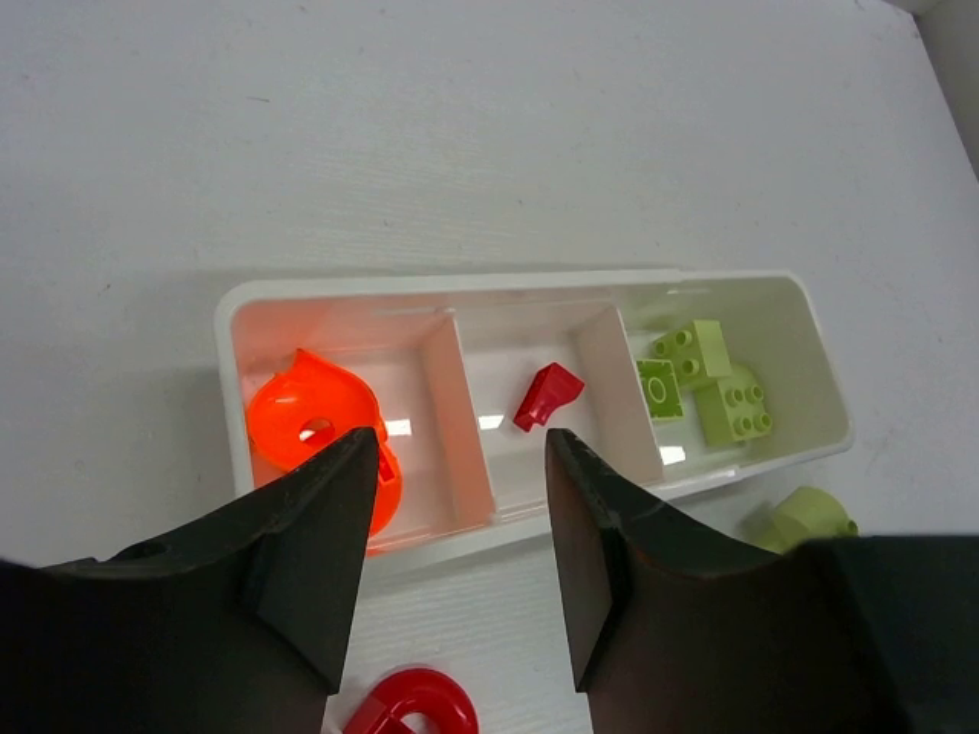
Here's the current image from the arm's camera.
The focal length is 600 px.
In the frame, the orange curved lego @ column 311, row 404 relative to the small red lego @ column 556, row 389 is on the left.
Compared with the white tray @ column 450, row 350, the jaws are further to the right in the image.
